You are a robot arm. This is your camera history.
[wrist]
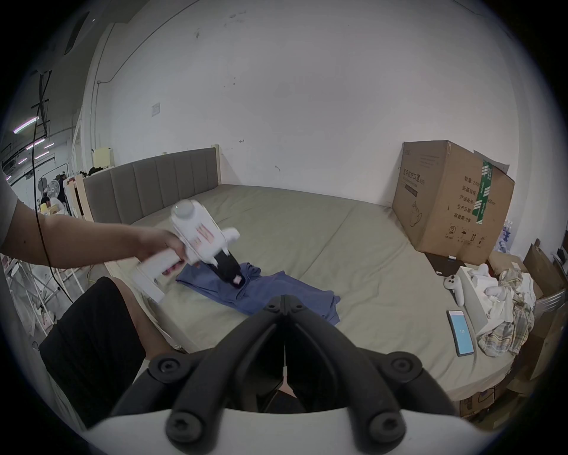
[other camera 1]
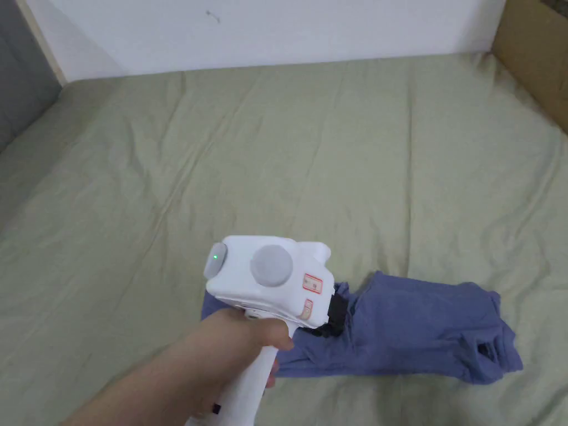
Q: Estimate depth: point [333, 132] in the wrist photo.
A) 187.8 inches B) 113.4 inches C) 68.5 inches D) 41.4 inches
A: D
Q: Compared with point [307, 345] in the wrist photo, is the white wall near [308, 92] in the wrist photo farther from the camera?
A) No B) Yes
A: B
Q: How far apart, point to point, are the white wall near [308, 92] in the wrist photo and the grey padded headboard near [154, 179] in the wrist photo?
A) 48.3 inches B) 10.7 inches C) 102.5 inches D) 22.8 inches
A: A
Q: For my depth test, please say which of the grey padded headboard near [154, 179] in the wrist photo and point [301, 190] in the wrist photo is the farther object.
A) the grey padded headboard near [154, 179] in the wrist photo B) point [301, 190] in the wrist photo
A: B
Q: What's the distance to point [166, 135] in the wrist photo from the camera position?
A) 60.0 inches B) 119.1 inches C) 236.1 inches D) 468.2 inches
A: A
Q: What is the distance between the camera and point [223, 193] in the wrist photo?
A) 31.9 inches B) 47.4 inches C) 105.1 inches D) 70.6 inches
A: B
